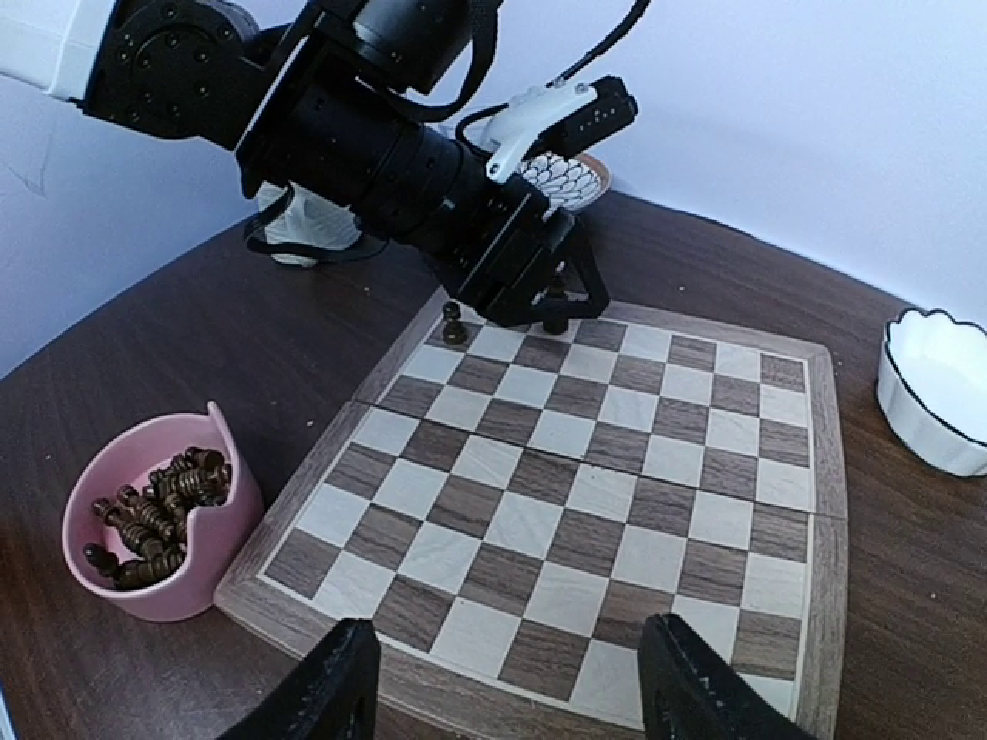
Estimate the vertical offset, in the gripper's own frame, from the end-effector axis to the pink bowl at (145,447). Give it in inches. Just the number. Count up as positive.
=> -3.0
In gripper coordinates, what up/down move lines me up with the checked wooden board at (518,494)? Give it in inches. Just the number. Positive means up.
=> -2.8
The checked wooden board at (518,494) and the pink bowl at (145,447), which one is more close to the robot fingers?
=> checked wooden board
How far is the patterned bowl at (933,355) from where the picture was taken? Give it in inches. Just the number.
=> 12.2
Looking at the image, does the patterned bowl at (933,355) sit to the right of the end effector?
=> yes
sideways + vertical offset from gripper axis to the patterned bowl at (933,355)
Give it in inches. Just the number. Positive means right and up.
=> (13.1, -1.2)
